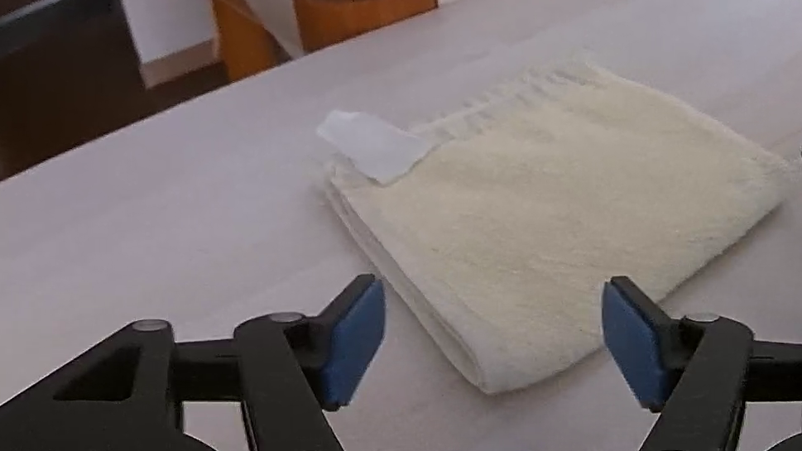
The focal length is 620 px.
Prompt: Looking at the gripper camera image, is the small white paper slip wider than 5cm?
[A] No
[B] Yes
Response: A

Prompt: Getting the small white paper slip to the cream towel at (573,177) means moving it which way on screen, right or left?
[A] right
[B] left
Response: A

